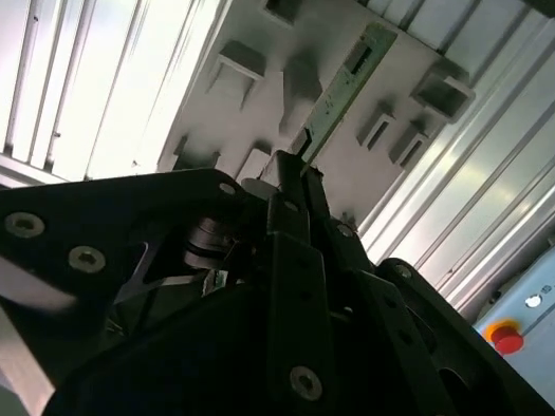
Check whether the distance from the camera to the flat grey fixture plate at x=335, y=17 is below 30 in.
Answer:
yes
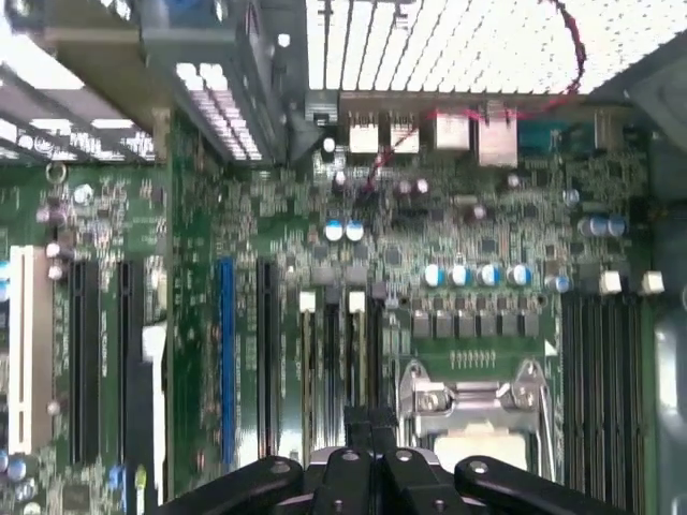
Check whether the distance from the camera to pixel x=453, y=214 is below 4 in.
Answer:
no
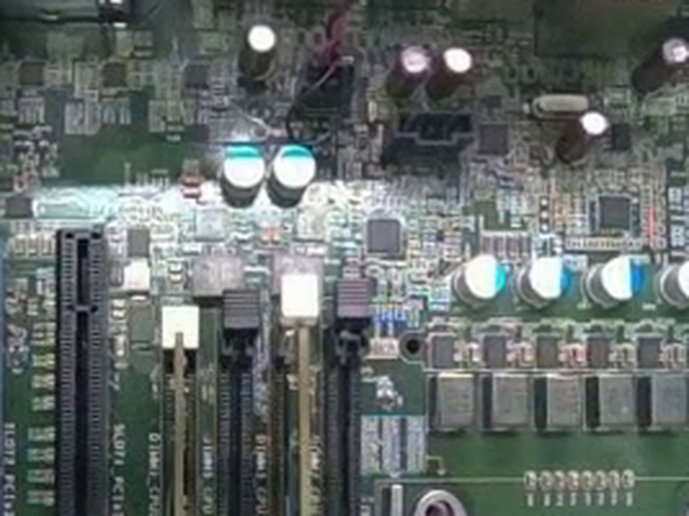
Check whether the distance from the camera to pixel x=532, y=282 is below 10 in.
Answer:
yes
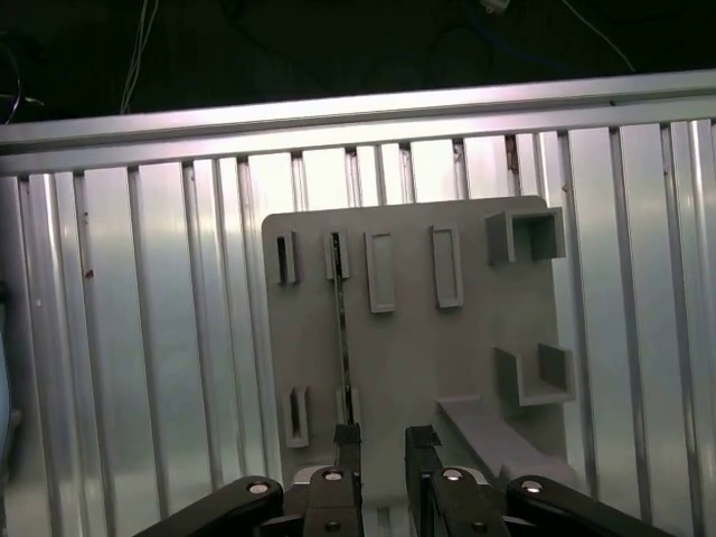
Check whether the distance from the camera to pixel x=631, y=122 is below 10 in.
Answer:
no
